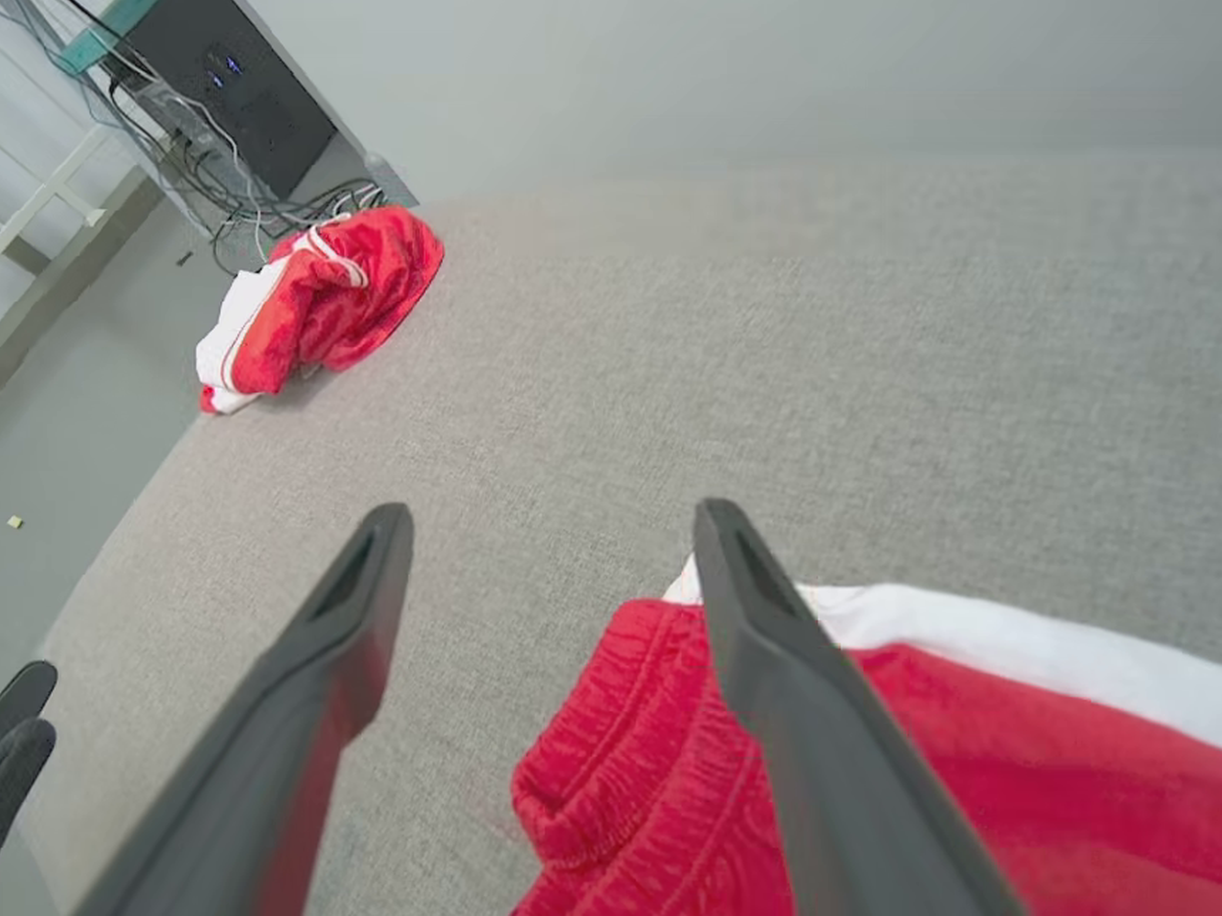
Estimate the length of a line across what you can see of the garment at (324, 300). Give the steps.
True size ≈ 18.3 cm
Opposite edges: (197, 349), (443, 255)
Size in pixels = √((443 - 197)² + (349 - 255)²) = 263 px
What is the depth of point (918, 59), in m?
0.519
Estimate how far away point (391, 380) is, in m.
0.404
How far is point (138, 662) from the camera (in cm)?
38.8
